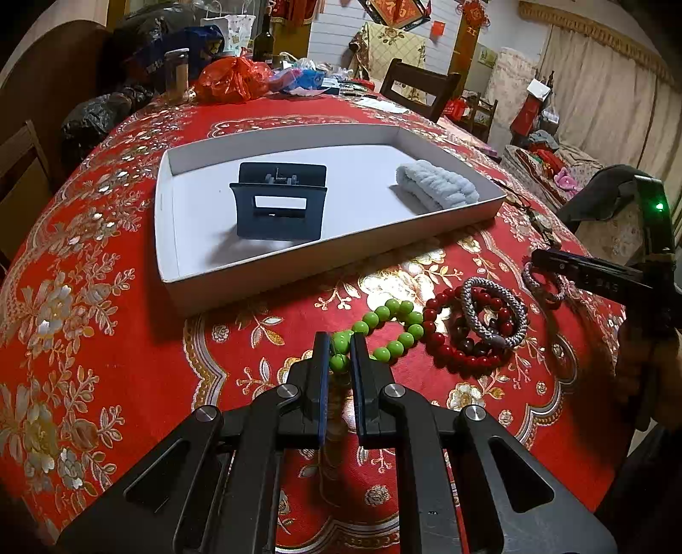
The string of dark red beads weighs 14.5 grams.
1. From the white tray near (298, 272), how far is pixel (377, 366)?
The distance is about 8.6cm.
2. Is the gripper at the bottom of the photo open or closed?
Slightly open
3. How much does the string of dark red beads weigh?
14.5 grams
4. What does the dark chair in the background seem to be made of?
Wood
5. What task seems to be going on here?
The gripper seems to be picking up a string of green beads from the table.
